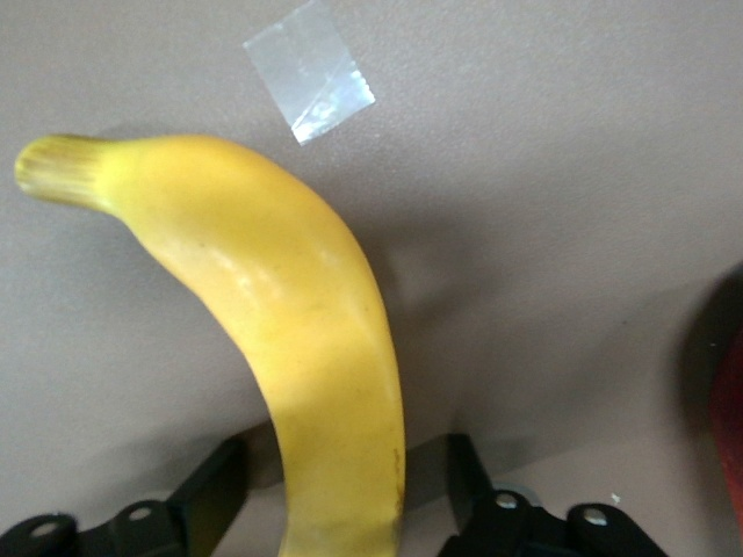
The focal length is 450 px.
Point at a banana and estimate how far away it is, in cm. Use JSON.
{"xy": [291, 313], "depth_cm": 10.4}
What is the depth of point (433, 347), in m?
0.14
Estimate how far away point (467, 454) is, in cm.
13.7
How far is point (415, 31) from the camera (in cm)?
11.9
